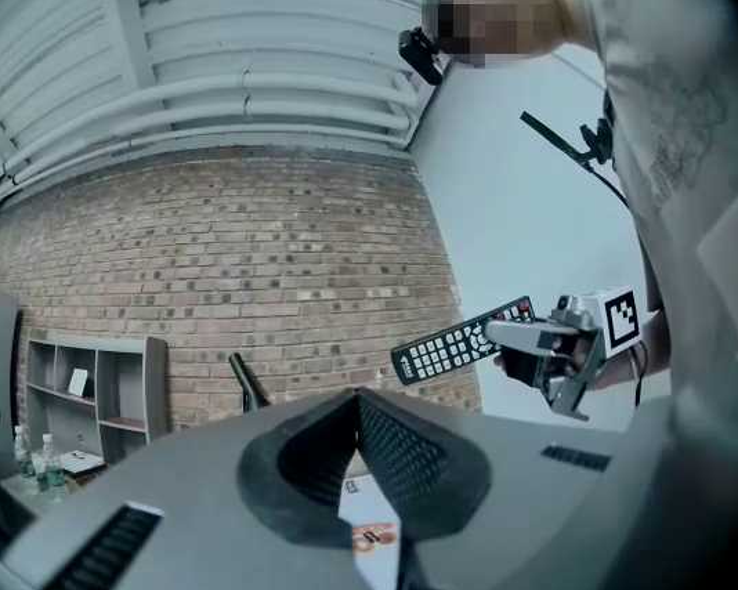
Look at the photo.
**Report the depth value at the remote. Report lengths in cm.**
It's 24.5 centimeters away.

